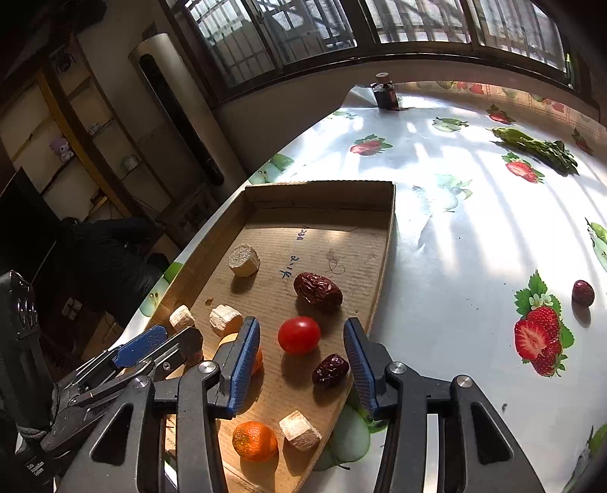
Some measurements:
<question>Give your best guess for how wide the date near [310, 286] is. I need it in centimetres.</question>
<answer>about 2.4 centimetres</answer>
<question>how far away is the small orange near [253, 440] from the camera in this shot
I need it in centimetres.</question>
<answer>about 11.6 centimetres</answer>
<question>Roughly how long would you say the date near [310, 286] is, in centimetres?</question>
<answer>about 4.3 centimetres</answer>
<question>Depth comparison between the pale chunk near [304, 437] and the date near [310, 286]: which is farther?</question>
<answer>the date</answer>
